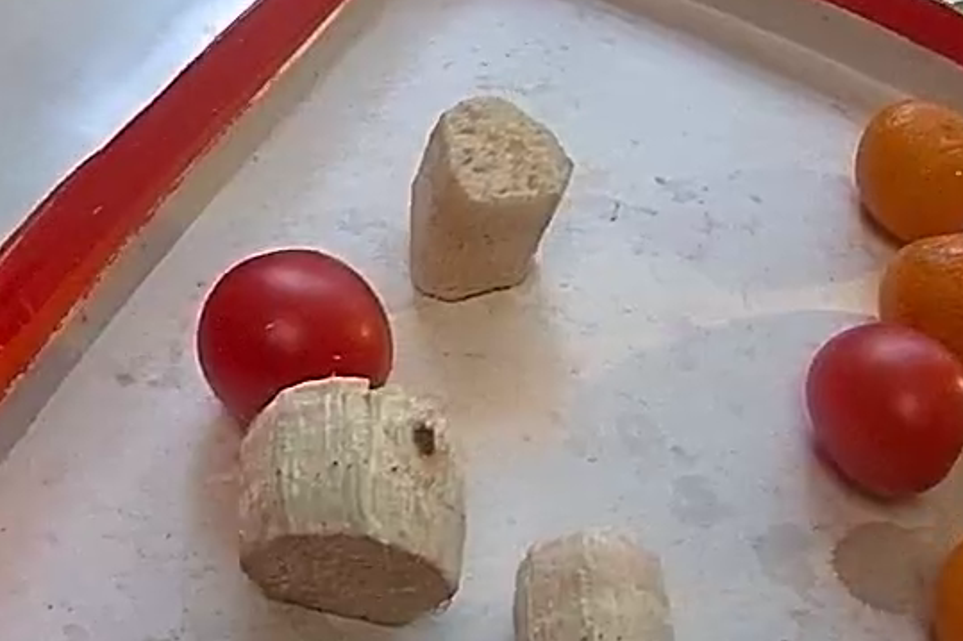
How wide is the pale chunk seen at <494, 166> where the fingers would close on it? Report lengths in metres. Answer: It's about 0.026 metres across.
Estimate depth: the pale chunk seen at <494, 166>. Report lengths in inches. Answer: The camera is 7.8 inches from the pale chunk seen at <494, 166>.
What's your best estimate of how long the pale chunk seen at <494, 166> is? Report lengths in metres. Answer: My estimate is 0.040 metres.
